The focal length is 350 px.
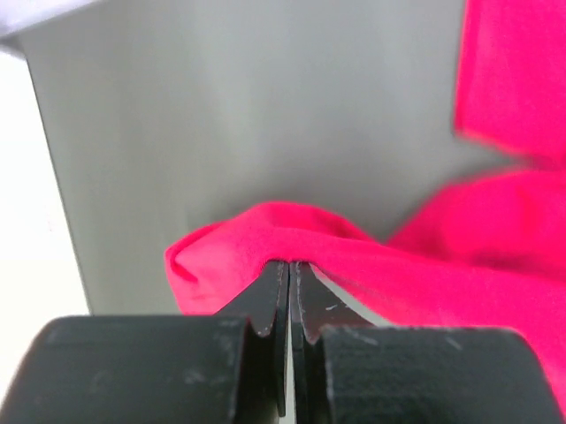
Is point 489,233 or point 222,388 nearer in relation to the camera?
point 222,388

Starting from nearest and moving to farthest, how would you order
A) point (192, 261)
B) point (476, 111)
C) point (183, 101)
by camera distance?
point (192, 261) → point (476, 111) → point (183, 101)

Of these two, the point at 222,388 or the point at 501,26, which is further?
the point at 501,26

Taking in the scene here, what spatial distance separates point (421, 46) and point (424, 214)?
0.377 ft

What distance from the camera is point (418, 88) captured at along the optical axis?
23.6 centimetres

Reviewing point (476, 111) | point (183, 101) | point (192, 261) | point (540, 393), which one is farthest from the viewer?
point (183, 101)

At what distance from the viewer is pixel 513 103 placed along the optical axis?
8.85 inches

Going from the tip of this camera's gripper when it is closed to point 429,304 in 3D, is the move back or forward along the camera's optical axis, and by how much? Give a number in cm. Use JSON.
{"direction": "forward", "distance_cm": 5.7}

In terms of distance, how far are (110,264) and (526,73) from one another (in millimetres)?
339

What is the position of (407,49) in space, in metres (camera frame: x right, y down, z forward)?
(0.082, -0.112, 0.235)

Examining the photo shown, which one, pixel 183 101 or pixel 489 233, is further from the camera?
pixel 183 101

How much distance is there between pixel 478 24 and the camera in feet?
0.743

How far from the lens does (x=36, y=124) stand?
284 millimetres

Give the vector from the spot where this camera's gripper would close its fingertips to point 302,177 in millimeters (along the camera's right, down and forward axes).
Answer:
(10, -45, 105)

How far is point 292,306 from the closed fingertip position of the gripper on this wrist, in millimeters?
64

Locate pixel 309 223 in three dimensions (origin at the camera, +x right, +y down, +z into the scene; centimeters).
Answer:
(1.4, 0.7, 22.9)

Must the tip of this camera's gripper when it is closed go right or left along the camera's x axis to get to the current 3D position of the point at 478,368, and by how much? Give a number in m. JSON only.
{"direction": "right", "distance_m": 0.016}

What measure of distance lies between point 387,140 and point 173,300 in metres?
0.207

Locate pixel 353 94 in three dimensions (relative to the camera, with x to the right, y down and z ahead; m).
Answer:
(0.047, -0.084, 0.244)

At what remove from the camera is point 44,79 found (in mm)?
284

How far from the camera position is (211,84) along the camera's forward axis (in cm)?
26.1

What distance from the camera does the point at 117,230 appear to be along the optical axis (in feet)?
0.932

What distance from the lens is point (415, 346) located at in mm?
32

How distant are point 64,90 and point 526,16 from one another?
0.345m

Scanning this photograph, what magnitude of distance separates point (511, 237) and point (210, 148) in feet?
0.720

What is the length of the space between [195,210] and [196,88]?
0.307 feet

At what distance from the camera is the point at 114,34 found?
26.9 cm
